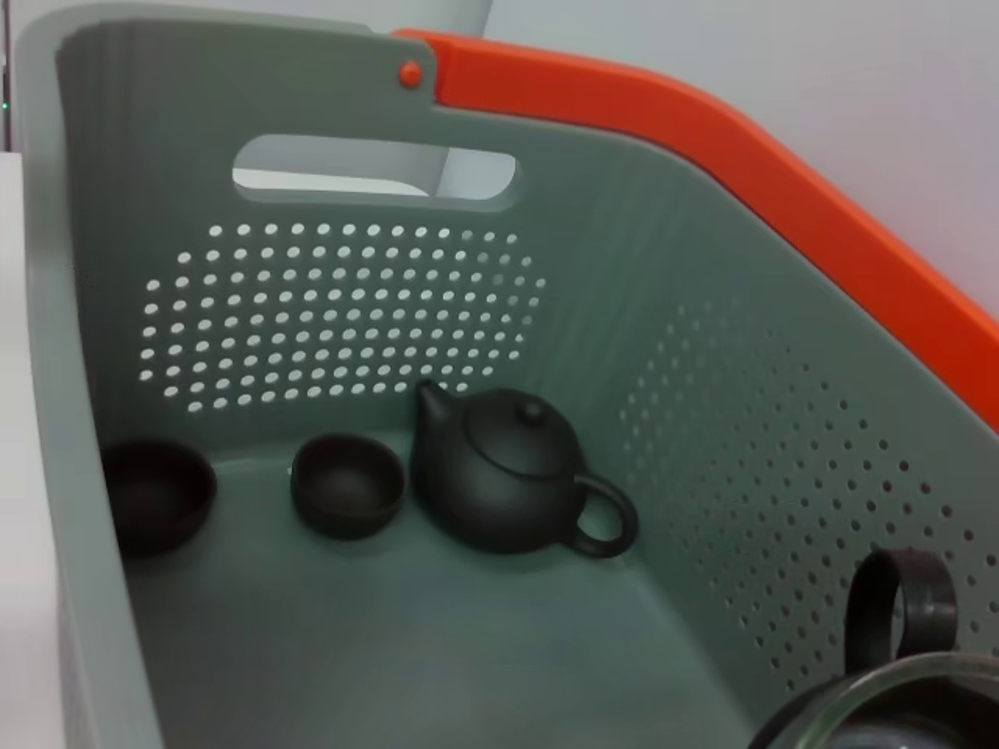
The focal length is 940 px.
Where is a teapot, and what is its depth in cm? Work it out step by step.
Pixel: (497, 472)
Edges: (411, 462), (600, 478)
Apparent size = sqrt((600 - 411)**2 + (478 - 462)**2) = 190 px
Actual size ~ 8.3 cm
Distance = focal length * actual size / apparent size = 940 * 8.3 / 190 = 41.1 cm
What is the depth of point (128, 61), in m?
0.273
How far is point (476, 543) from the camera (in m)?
0.395
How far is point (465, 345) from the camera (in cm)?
42.1
